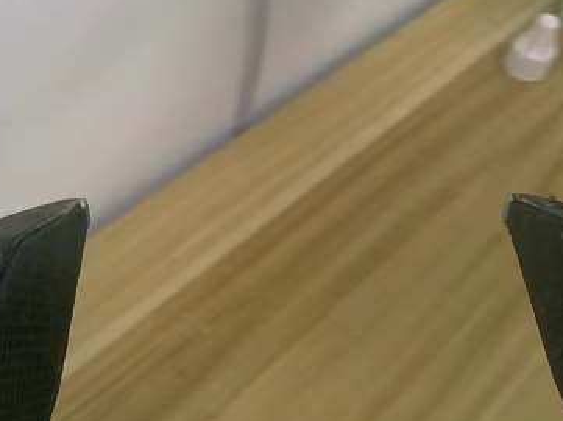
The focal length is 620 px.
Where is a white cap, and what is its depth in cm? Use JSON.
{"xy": [535, 50], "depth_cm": 38.7}
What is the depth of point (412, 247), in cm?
31.6
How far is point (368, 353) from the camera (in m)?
0.28
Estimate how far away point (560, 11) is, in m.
0.44
